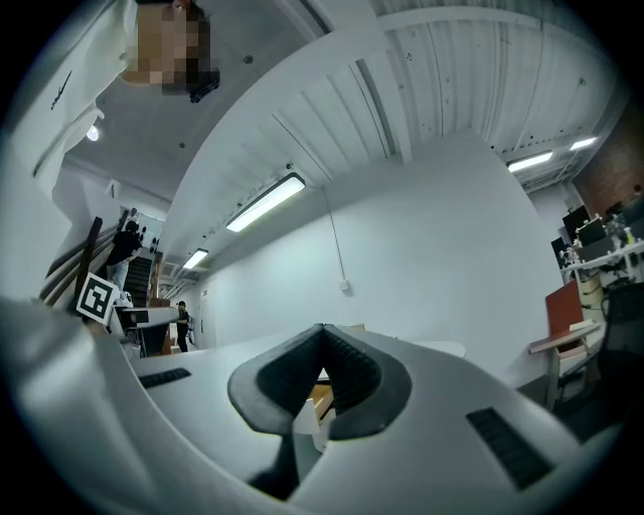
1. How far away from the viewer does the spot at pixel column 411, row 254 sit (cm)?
About 119.4 cm from the camera.
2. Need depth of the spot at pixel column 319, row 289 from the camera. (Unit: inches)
It's roughly 62.0 in from the lens.
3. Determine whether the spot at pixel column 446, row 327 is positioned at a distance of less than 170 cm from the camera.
yes
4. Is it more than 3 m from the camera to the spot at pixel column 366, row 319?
no
